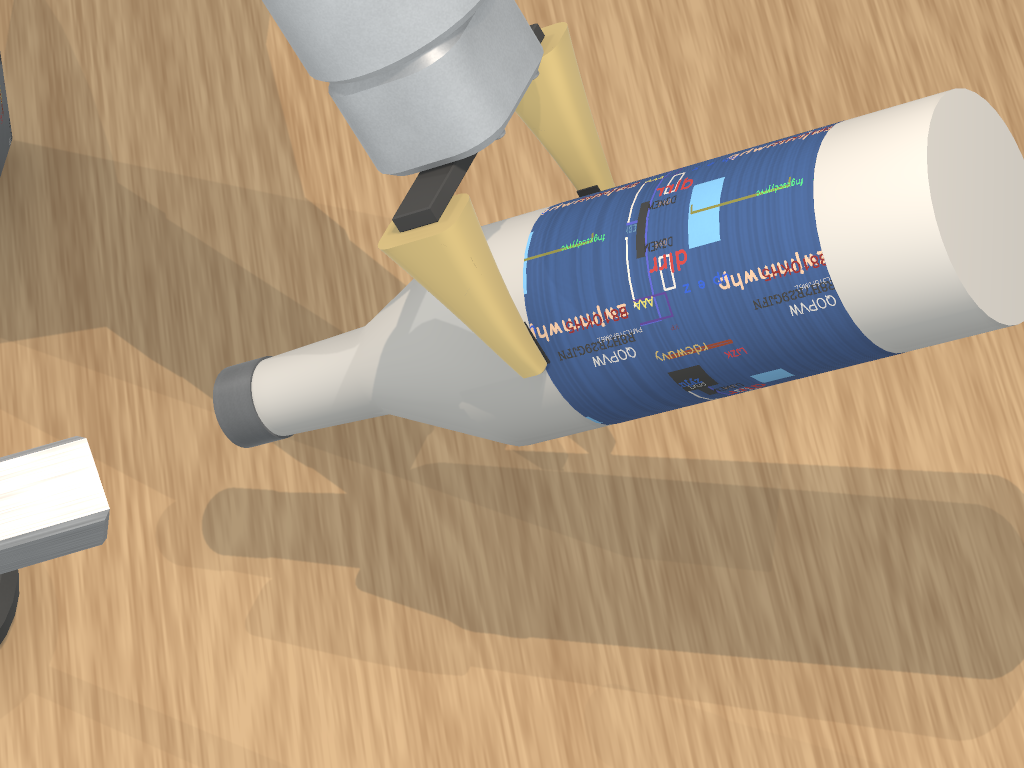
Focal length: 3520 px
Give me the range from the camera to the surface at (x=527, y=454). Roughly is fine. Don't use digits. fifty-four inches
Along the viewing direction, how far away is the bottle near (x=692, y=287)? Roughly is fine. Don't use digits. forty-four inches
Is the surface at (x=381, y=145) located more distant from the camera compared to the surface at (x=149, y=637)? Return a boolean. false
Which of the surface at (x=929, y=111) or the surface at (x=173, y=373) is the shorter distance from the camera? the surface at (x=929, y=111)
distance camera the surface at (x=746, y=235)
Roughly is fine. Don't use digits. forty-three inches
Please report the distance between the lens and the surface at (x=292, y=367). Roughly is fine. Don't use digits. forty-eight inches
